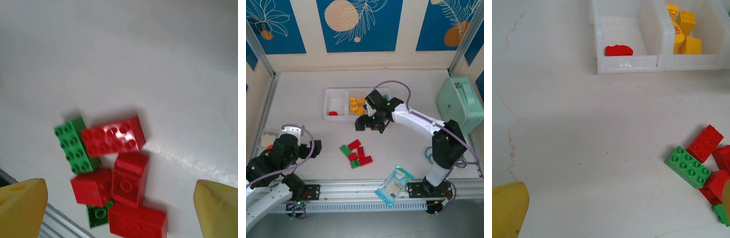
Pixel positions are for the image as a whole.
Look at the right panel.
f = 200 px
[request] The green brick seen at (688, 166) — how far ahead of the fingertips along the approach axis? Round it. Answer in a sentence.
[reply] The forward offset of the green brick seen at (688, 166) from the gripper's fingertips along the gripper's axis is 16 centimeters.
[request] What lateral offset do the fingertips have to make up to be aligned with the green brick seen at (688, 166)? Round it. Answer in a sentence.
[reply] Centering the tool tip on the green brick seen at (688, 166) calls for a sideways translation of 10 centimeters to the right.
